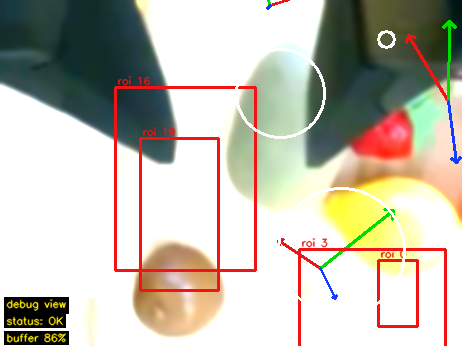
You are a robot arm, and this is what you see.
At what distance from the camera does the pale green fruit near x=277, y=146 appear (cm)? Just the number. 15.2
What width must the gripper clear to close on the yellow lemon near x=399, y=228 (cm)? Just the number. 4.6
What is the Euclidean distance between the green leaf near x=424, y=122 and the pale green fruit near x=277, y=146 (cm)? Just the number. 5.9
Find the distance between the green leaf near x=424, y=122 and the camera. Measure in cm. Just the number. 15.8
